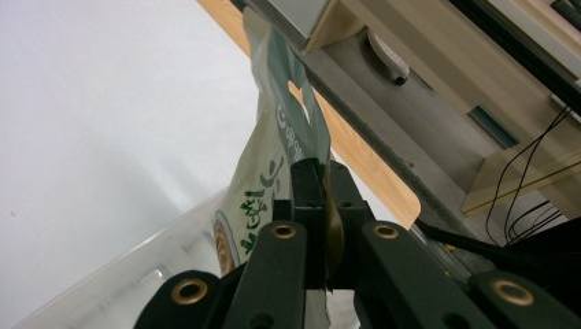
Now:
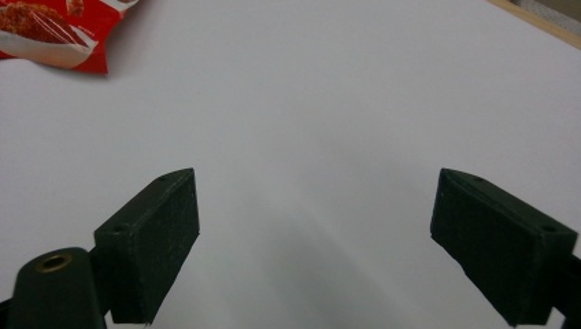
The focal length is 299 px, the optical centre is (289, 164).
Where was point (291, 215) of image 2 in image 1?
out of view
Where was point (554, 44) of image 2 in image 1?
[237, 57]
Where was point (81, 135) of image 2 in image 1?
out of view
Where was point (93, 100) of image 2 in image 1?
out of view
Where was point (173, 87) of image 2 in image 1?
out of view
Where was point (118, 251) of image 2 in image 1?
on the gripper
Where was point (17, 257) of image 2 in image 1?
out of view
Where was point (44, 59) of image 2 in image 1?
out of view
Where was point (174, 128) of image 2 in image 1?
out of view
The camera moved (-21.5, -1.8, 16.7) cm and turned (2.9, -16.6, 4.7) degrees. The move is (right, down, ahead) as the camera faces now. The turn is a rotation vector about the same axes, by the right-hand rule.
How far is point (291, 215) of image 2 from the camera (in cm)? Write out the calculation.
In image 1: out of view, so can't triangulate
Depth ≈ 15.1 cm
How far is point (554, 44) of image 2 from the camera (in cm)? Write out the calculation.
In image 1: (237, 57)
Lens distortion: small
Without the rotation = (237, 57) rotated by (-2.9, 16.6, -4.7) degrees = (317, 76)
Disparity in x = 317 - 554 = -237 px
Pixels from centre = 317 - 289 = 28 px
Depth = (focal length * move right - pixels from centre * move ahead) / disparity = (299 * (-21.5) - 28 * 16.7) / (-237) = (-6428.5 - 467.6) / (-237) = -6896.1 / (-237) = 29.1 cm
